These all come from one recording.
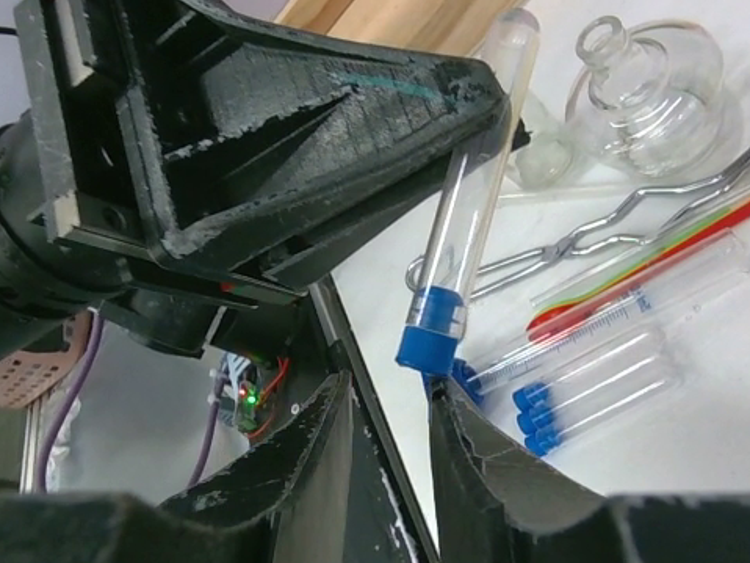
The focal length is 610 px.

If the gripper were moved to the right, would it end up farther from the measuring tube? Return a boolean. False
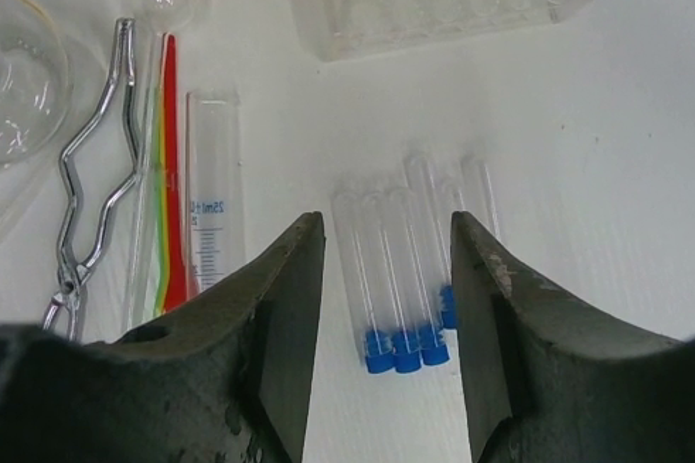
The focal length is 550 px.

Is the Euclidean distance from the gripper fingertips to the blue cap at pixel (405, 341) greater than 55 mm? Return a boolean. True
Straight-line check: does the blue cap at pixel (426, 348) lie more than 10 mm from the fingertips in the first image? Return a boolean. True
